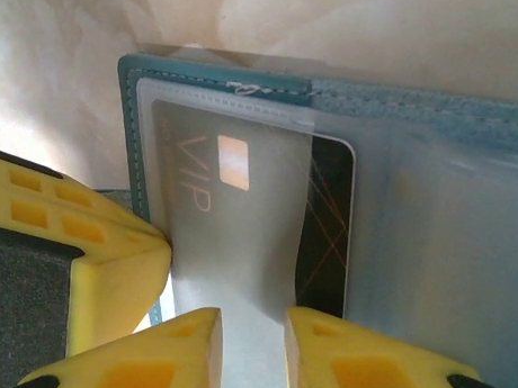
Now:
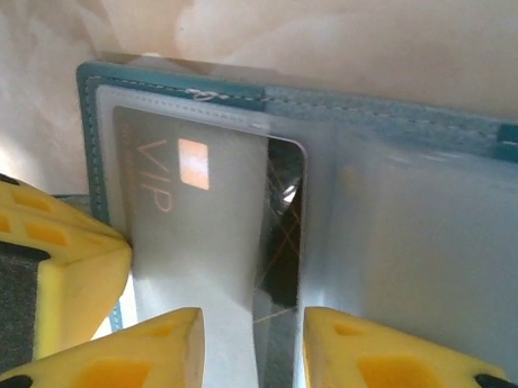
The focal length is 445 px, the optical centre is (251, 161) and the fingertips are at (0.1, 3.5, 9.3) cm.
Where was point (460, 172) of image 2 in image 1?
out of view
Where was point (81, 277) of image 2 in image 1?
[116, 276]
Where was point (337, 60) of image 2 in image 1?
[394, 49]
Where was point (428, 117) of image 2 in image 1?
[501, 115]
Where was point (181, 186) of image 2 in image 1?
[221, 185]
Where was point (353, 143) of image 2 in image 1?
[409, 144]
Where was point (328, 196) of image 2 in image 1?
[379, 201]
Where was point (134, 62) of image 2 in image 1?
[175, 54]
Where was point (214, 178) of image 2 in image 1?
[254, 178]
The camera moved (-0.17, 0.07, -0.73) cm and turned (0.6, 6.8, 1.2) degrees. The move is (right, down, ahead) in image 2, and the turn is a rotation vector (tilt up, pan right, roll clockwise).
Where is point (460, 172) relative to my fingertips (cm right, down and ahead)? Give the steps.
Match in image 1: out of view, so can't triangulate
Depth by eye ≈ 7.4 cm
Right of the camera = (x - centre x) · depth / focal length = (460 - 251) · 7.4 / 445 = 3.5 cm
Down from the camera = (y - centre y) · depth / focal length = (172 - 161) · 7.4 / 445 = 0.2 cm
Offset = (right, down, depth) - fingertips = (3.5, 0.2, 7.4) - (0.1, 3.5, 9.3) = (3.4, -3.3, -1.9) cm
Is that point where the fingertips would close? no
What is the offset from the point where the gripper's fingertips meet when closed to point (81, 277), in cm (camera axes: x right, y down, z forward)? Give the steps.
Match in image 1: (116, 276)
Lens distortion: small
Corrected for the turn = (116, 276) rotated by (-0.6, -6.8, -1.2) degrees = (58, 290)
Shift in x = 58 - 81 = -23 px
Pixels from centre = 58 - 251 = -193 px
Depth = (focal length · move right - pixels from centre · move ahead) / shift = (445 · (-0.17) - (-193) · (-0.73)) / (-23) = (-75.65 - 140.89) / (-23) = -216.54 / (-23) = 9.4 cm
Right of the camera = (x - centre x) · depth / focal length = (81 - 251) · 9.4 / 445 = -3.6 cm
Down from the camera = (y - centre y) · depth / focal length = (277 - 161) · 9.4 / 445 = 2.5 cm
Offset = (right, down, depth) - fingertips = (-3.6, 2.5, 9.4) - (0.1, 3.5, 9.3) = (-3.7, -1.0, 0.1) cm
Is that point where the fingertips would close? maybe
